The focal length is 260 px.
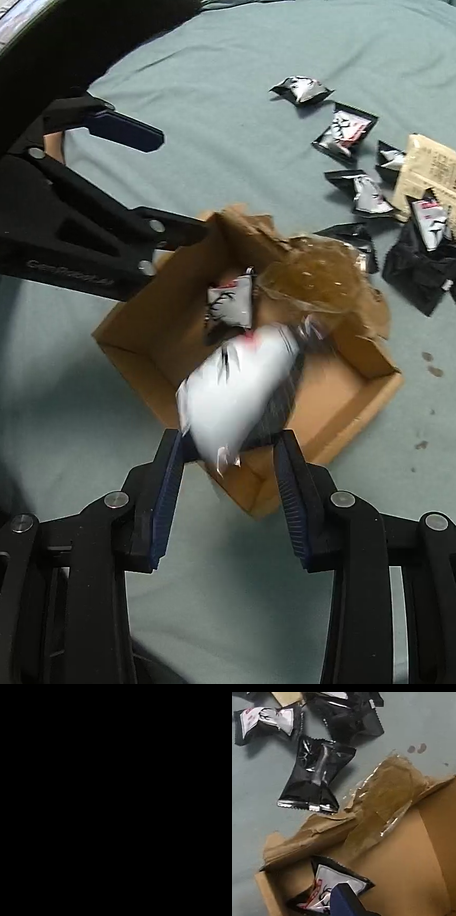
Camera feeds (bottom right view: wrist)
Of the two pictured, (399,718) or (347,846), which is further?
(399,718)

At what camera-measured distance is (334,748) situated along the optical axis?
0.786ft

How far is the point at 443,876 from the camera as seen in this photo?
0.870 ft

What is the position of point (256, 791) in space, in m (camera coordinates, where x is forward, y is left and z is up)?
(0.239, 0.081, 0.012)

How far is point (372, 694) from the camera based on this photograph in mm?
280

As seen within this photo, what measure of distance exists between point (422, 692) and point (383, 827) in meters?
0.21

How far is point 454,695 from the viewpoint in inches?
13.01

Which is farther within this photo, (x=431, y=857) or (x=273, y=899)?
(x=431, y=857)

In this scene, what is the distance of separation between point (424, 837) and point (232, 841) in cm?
19.2

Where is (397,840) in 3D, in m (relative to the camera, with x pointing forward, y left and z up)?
(0.260, -0.054, -0.035)

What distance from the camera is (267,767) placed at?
0.809ft

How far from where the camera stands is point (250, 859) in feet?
0.74

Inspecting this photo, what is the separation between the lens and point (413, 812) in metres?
0.27

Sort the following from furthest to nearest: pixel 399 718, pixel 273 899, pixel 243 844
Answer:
pixel 399 718
pixel 243 844
pixel 273 899

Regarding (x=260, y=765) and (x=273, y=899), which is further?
(x=260, y=765)

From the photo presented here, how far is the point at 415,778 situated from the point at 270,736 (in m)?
0.15

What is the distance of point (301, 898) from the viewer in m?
0.22

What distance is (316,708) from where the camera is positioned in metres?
0.28

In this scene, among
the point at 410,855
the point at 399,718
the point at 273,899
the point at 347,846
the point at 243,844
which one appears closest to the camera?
the point at 273,899

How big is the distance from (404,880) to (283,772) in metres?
0.16

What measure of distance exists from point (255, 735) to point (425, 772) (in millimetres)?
185

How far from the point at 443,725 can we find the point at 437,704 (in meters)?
0.03

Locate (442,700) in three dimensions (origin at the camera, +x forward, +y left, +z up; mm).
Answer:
(322, -141, 133)
